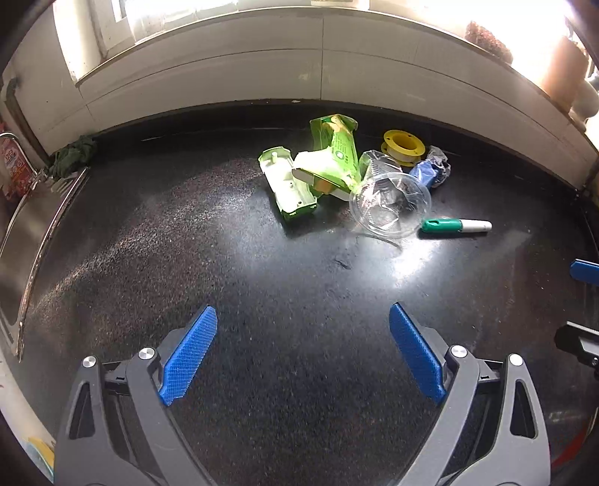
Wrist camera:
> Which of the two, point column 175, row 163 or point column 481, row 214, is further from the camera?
point column 175, row 163
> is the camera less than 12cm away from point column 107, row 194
no
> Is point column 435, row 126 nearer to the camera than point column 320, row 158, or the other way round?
point column 320, row 158
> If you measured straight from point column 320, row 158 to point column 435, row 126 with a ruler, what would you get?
20.0cm
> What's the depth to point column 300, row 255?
19.4cm
